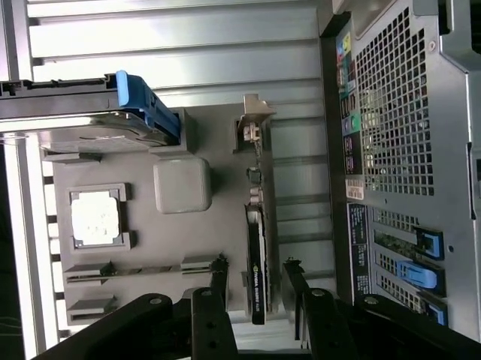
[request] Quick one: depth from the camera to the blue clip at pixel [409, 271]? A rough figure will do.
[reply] 17 centimeters
